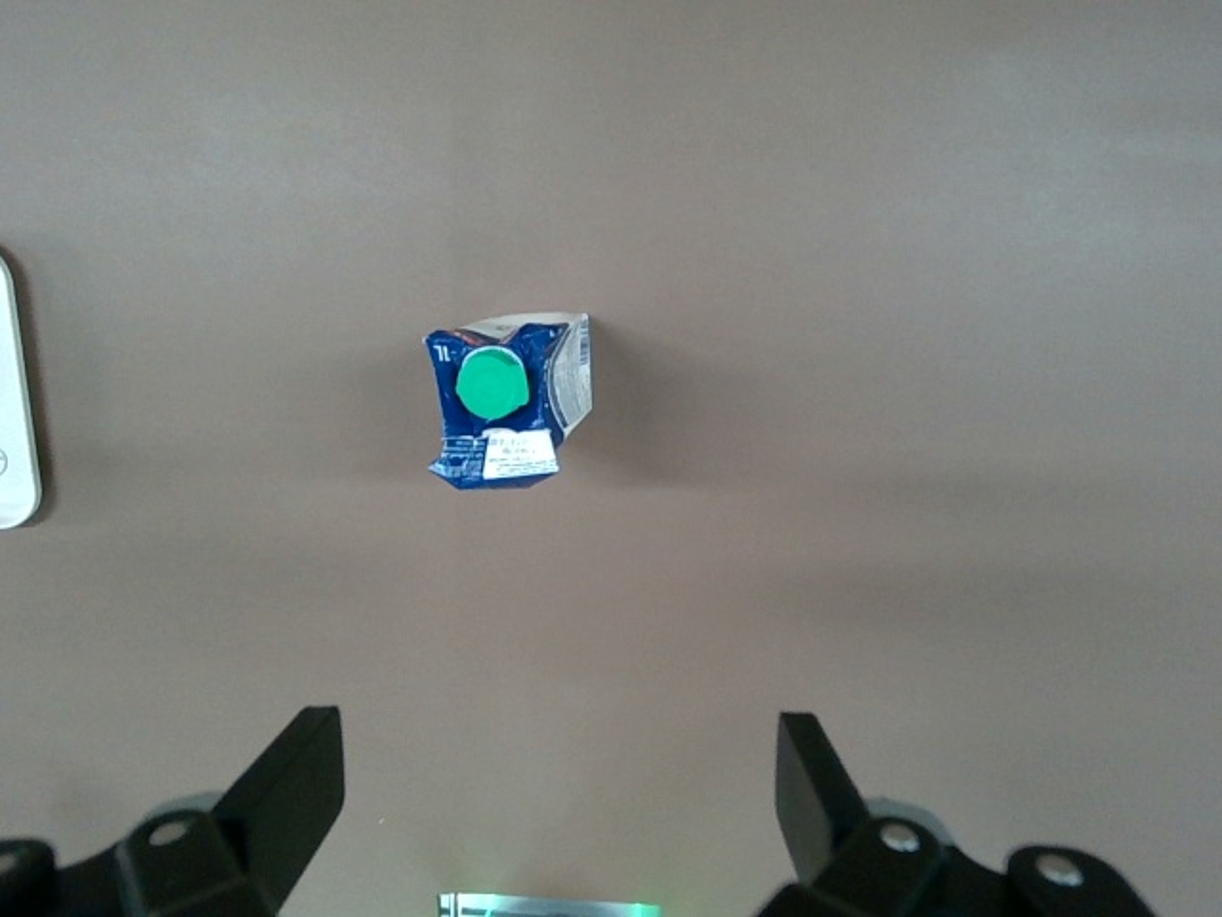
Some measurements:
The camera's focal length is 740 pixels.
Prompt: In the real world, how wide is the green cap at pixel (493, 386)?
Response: Roughly 3.4 cm.

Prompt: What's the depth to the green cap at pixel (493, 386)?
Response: Roughly 34.3 cm.

